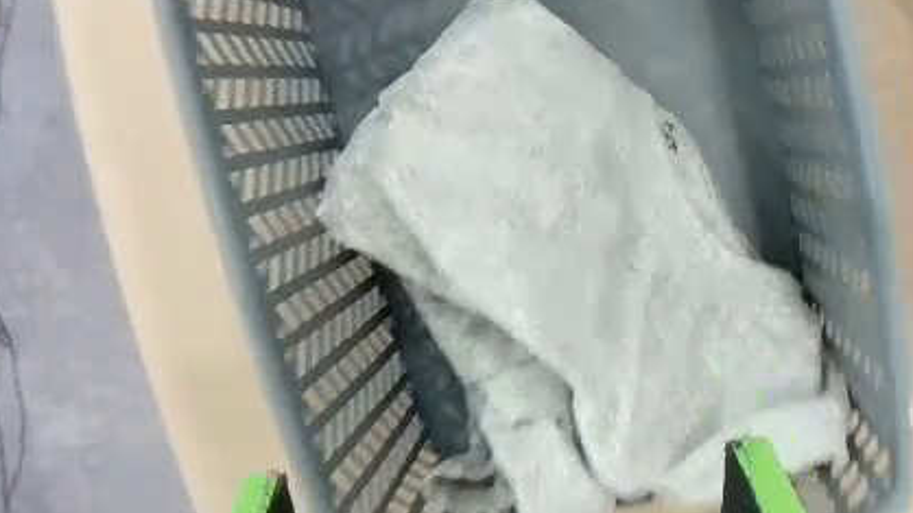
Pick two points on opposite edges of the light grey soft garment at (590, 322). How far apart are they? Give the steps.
Actual size ≈ 21.8 cm
Opposite edges: (463, 11), (661, 496)
Size in the image = sqrt((661 - 463)^2 + (496 - 11)^2) = 524 px
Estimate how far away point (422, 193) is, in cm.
29.8
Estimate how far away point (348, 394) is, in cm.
32.8
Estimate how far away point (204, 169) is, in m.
0.27
